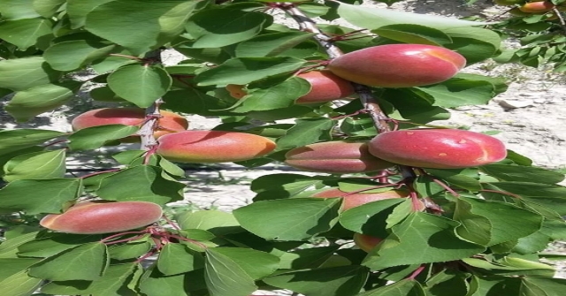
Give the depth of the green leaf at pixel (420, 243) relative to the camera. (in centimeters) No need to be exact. 38
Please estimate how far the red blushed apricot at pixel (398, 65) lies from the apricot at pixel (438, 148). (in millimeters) 40
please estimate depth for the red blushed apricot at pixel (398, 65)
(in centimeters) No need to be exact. 42
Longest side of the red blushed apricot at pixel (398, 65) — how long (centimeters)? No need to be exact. 5
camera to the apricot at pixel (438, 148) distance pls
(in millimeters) 395
